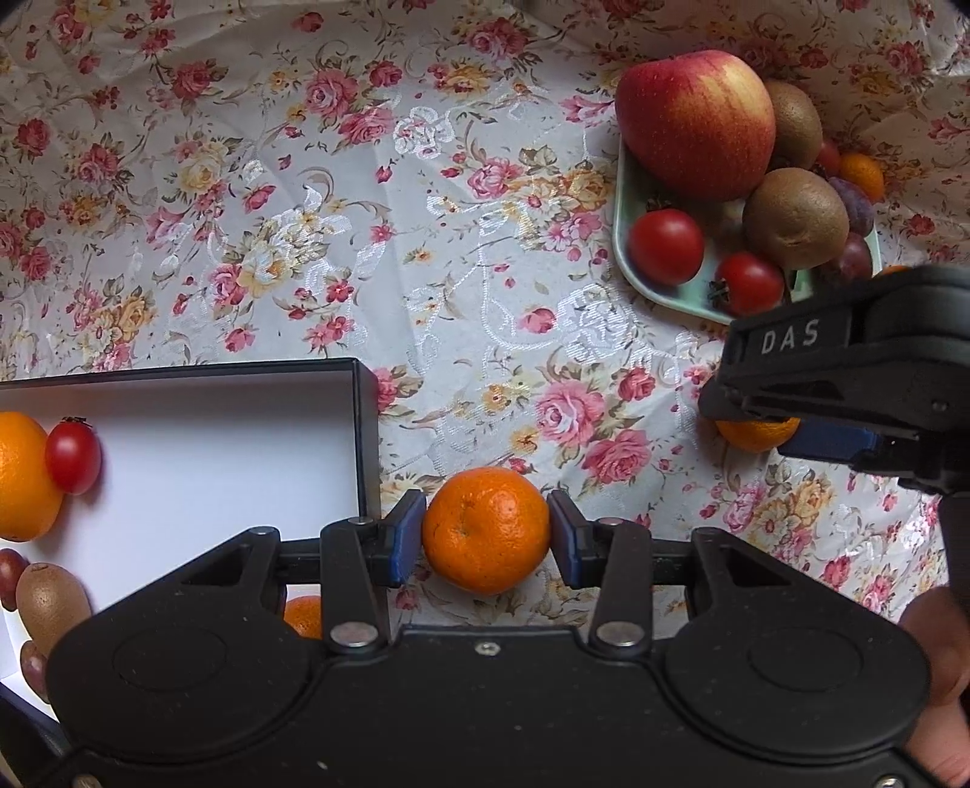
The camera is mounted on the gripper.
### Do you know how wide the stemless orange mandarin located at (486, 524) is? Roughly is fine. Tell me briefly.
Around 4 cm across.

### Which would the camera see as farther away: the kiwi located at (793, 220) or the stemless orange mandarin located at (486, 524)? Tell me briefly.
The kiwi, I'd say.

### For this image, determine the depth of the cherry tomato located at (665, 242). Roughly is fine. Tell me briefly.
Maybe 17 cm.

